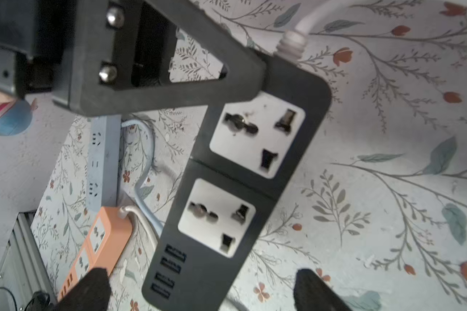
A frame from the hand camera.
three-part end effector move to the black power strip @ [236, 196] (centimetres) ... 1.7 to the right, 1.0 up, 3.8 forward
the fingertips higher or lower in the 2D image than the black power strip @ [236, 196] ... lower
